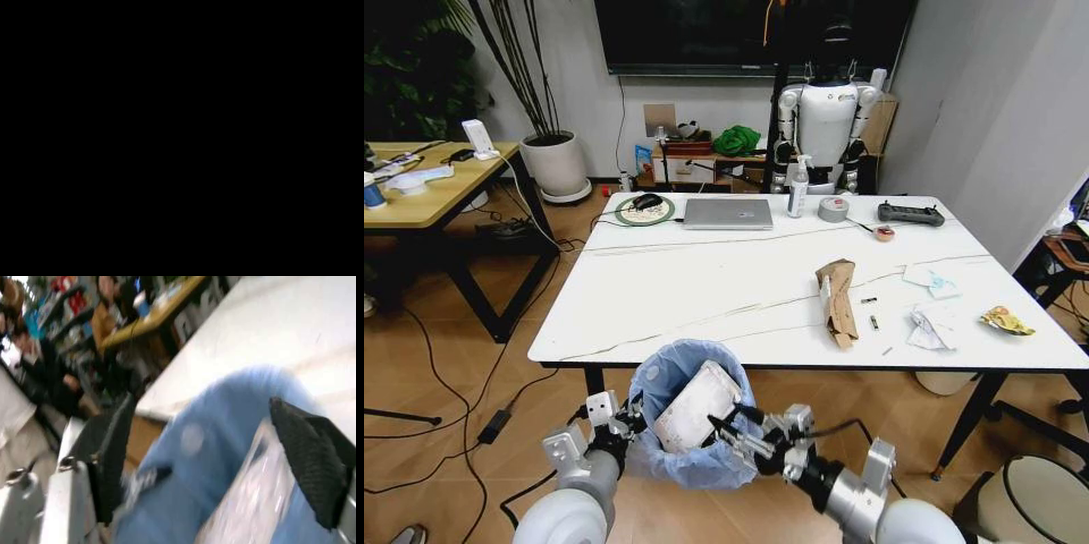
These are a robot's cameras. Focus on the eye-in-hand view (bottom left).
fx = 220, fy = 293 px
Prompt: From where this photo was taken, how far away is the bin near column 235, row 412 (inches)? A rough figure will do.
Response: 12 inches

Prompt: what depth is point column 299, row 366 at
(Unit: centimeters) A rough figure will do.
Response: 35 centimeters

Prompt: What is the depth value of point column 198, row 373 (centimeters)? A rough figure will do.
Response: 53 centimeters

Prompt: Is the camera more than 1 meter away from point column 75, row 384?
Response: yep

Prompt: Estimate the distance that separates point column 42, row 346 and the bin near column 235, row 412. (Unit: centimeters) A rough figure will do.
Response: 244 centimeters

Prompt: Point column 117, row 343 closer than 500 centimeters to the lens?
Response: yep

